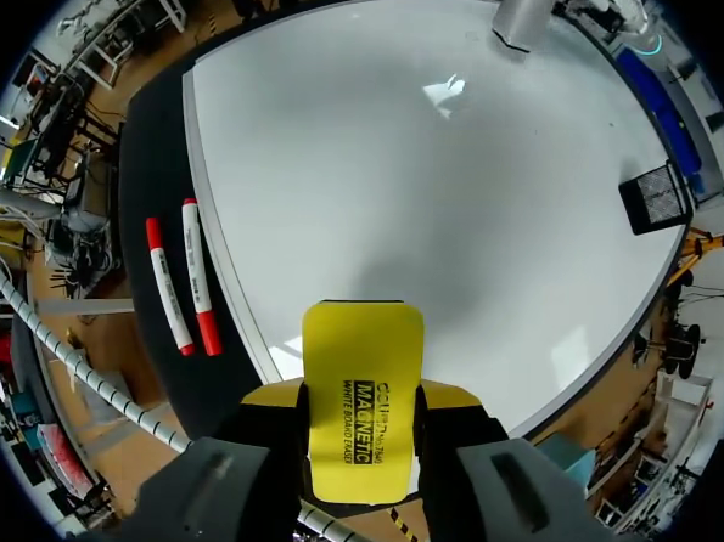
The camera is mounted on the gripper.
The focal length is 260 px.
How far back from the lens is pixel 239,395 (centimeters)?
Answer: Maybe 18.6 cm.
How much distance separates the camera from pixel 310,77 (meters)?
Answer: About 0.206 m.
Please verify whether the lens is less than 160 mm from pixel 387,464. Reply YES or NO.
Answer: YES
